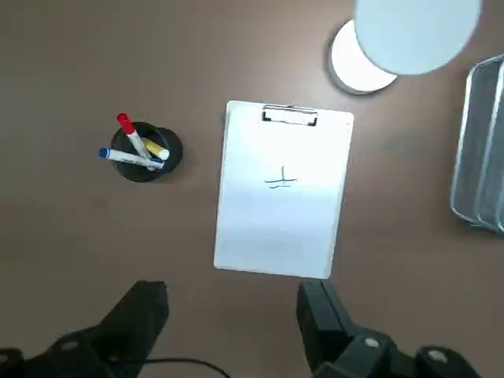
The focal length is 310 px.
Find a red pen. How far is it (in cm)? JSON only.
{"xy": [128, 132], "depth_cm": 43.9}
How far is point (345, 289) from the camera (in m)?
0.581
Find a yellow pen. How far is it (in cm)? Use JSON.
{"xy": [155, 149], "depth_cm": 46.3}
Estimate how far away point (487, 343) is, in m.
0.594
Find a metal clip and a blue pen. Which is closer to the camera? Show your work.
Metal clip: pixel (290, 115), depth ≈ 52.6 cm
Blue pen: pixel (130, 159), depth ≈ 46.1 cm
Depths: 46.1 < 52.6
Answer: blue pen
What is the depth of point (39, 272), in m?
0.591
